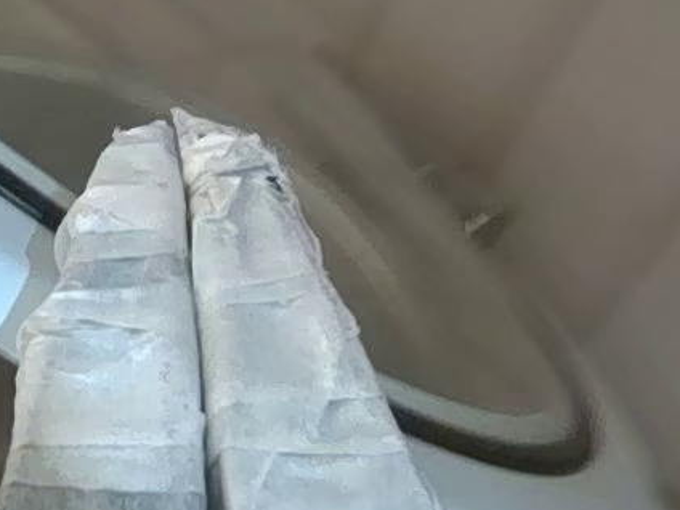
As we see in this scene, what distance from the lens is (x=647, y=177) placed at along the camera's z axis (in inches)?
16.60

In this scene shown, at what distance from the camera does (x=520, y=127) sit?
1.465 feet

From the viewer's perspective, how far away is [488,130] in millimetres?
456

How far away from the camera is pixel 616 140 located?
0.423m

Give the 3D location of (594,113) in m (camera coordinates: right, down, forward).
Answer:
(0.093, -0.055, 0.424)

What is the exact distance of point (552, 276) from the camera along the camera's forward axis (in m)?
0.464

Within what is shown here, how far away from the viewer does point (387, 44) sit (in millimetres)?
474

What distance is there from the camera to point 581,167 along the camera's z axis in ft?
1.434

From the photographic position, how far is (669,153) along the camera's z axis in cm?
41.2

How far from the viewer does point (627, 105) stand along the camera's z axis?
41.4 cm
